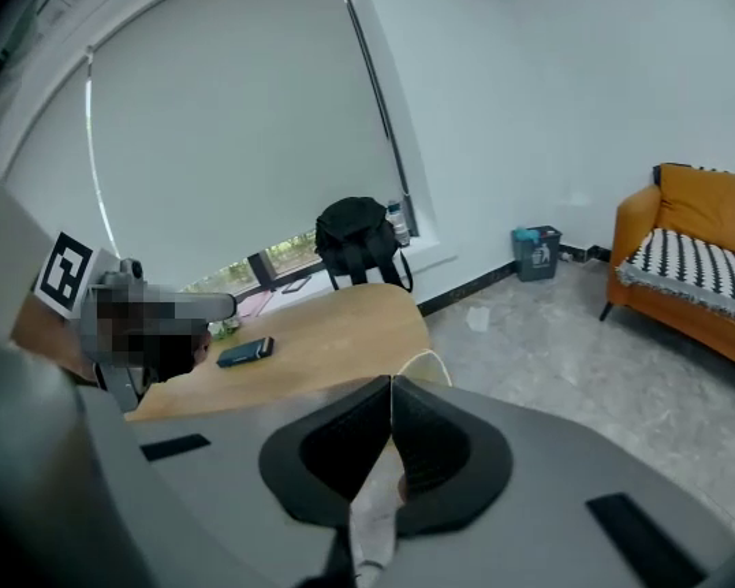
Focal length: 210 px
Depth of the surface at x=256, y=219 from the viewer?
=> Its depth is about 952 mm.
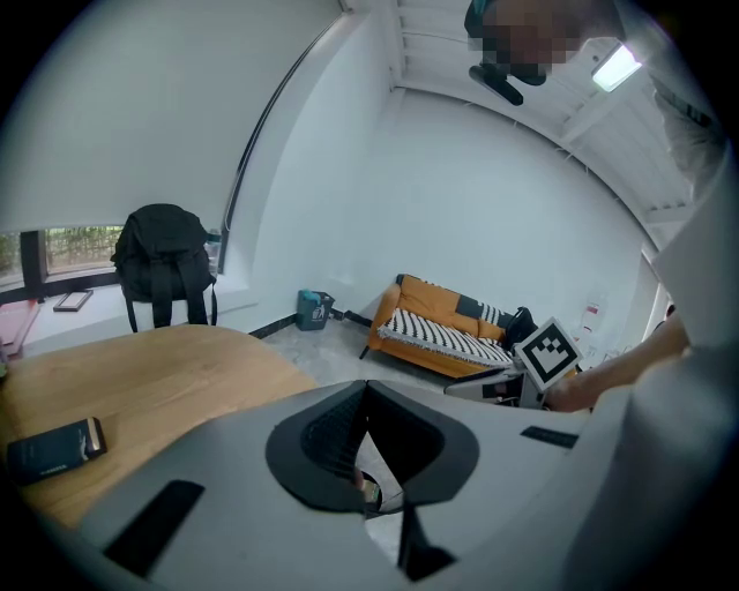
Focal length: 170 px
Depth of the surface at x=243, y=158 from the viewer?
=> Its depth is about 660 mm.
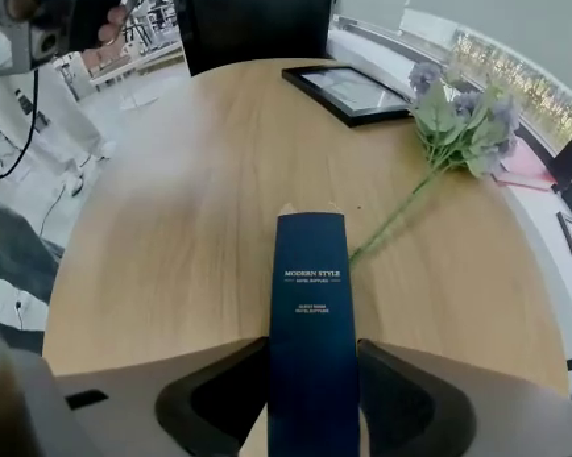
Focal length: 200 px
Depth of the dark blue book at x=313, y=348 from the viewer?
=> Its depth is about 83 mm.
